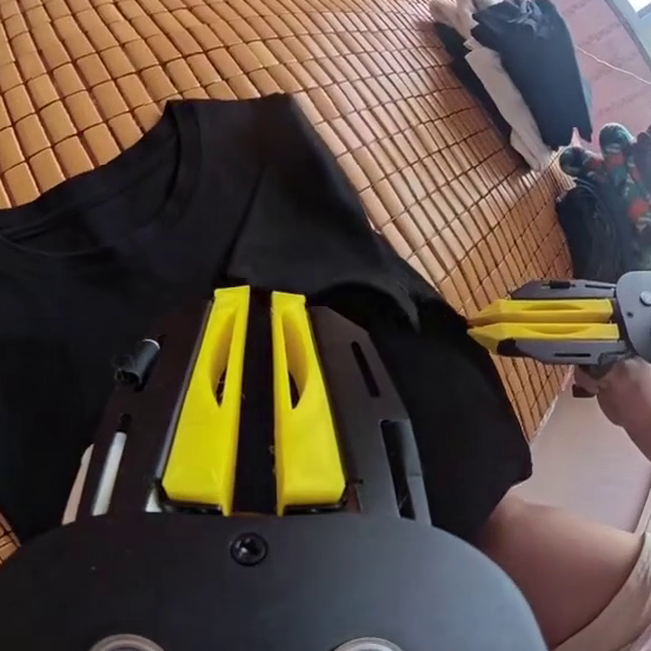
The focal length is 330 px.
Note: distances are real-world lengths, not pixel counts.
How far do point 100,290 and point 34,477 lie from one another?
5.75 inches

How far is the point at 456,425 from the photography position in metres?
0.328

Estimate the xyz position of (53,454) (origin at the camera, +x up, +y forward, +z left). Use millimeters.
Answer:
(-97, 170, 180)

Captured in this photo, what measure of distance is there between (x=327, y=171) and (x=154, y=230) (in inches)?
6.22

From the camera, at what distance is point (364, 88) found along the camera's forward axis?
33.0 centimetres

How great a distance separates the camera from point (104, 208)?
195 millimetres

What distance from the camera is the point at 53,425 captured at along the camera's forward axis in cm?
17.2

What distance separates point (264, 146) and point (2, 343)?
10.33 inches

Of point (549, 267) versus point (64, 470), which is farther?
point (549, 267)

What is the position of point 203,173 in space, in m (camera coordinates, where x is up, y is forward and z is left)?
(0.119, 0.231, 0.094)

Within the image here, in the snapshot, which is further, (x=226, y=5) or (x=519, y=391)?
(x=519, y=391)

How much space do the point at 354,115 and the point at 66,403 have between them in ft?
1.239

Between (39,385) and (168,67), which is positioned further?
(168,67)

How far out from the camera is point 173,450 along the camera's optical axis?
0.215ft

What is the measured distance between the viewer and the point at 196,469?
6.3cm

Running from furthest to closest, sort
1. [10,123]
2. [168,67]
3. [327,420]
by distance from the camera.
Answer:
1. [168,67]
2. [10,123]
3. [327,420]

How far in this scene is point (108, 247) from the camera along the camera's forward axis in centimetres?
19.7

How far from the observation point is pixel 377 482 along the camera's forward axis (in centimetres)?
6.8

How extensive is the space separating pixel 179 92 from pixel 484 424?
0.457 m

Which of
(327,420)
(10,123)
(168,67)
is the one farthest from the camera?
(168,67)

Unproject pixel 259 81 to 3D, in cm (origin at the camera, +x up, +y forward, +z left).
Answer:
(23.9, 26.6, 5.7)

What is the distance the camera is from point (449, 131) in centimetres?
39.1

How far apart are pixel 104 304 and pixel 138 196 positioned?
86mm
